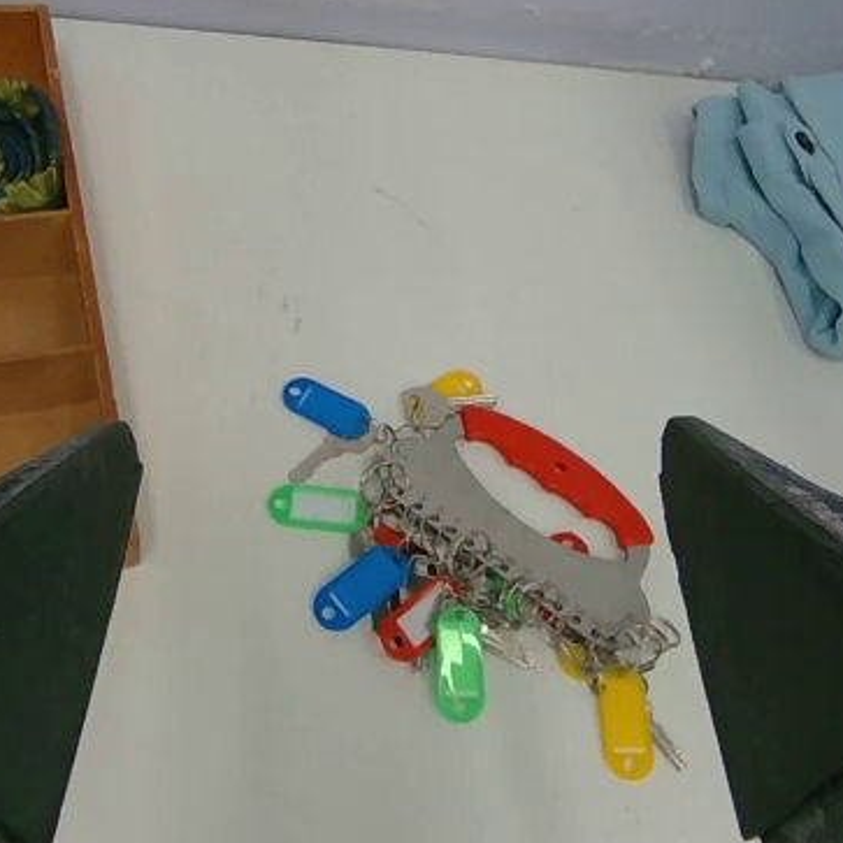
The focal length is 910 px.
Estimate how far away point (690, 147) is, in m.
0.647
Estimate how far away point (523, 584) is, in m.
0.421
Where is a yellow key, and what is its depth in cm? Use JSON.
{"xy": [618, 688], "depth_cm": 40.8}
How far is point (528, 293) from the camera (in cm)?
54.3
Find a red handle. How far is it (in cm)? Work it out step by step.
Pixel: (526, 449)
Edge pixels: (466, 407), (654, 538)
Span in the image = sqrt((654 - 466)**2 + (538 - 407)**2) = 229 px
Physical span ~ 11.7 cm
Distance from the camera = focal length * physical span / span in the image = 910 * 11.7 / 229 = 46.5 cm
